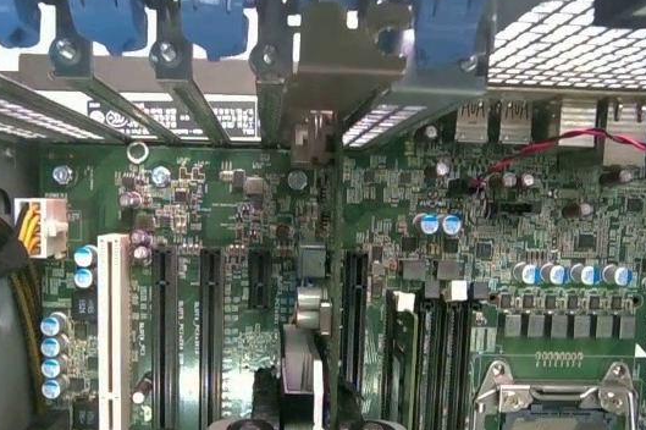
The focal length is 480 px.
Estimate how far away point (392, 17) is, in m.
0.09
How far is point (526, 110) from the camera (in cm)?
18.9
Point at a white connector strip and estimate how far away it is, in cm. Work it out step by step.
Location: (114, 309)
Edges: (98, 338), (128, 337)
Size in pixels = sqrt((128 - 98)^2 + (338 - 337)^2) = 30 px
Actual size: about 1.2 cm
Distance from the camera = focal length * actual size / size in pixels = 480 * 1.2 / 30 = 19.2 cm
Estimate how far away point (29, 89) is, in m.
0.11
